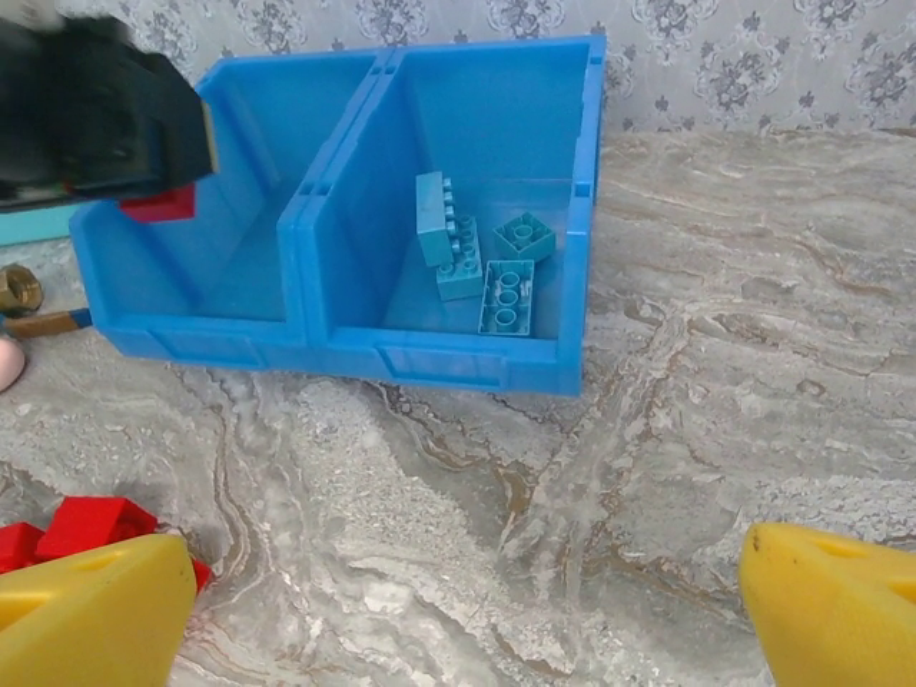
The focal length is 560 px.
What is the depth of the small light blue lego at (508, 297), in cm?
36.6
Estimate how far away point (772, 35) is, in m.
0.433
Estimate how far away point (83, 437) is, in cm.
37.1
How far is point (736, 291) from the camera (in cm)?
36.8
